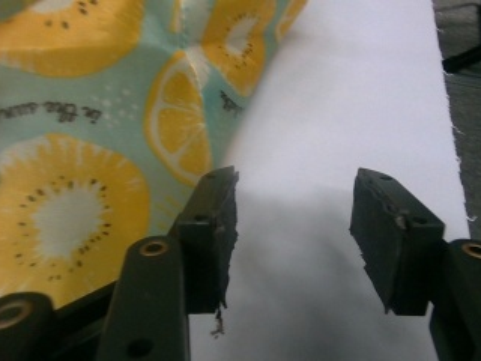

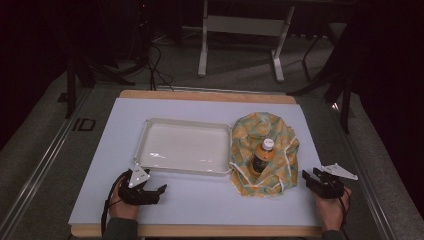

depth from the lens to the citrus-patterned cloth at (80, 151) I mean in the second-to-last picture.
3.7 inches
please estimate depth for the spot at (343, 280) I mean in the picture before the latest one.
4.3 inches
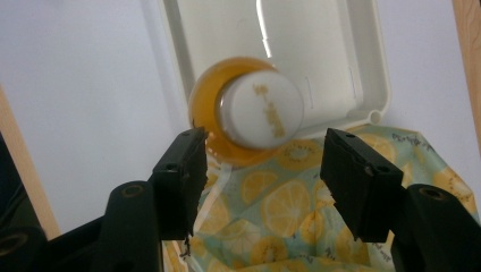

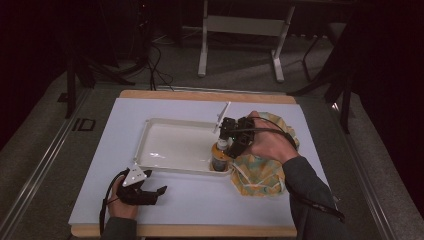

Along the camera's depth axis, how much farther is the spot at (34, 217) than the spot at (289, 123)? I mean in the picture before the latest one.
6.0 inches
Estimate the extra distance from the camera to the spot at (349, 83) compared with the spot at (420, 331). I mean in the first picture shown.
2.6 inches
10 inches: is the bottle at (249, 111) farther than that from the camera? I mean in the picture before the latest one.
No
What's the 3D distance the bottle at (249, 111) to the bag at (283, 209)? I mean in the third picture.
3.6 inches
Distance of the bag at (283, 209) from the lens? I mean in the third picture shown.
7.3 inches
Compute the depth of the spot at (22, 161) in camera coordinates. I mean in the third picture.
8.9 inches
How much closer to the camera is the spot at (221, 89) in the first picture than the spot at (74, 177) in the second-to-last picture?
4.5 inches
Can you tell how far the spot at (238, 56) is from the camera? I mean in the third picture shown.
10.0 inches
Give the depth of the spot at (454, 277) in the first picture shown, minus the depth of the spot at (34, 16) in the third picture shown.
-6.2 inches
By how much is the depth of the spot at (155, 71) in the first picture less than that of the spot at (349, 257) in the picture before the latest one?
6.3 inches
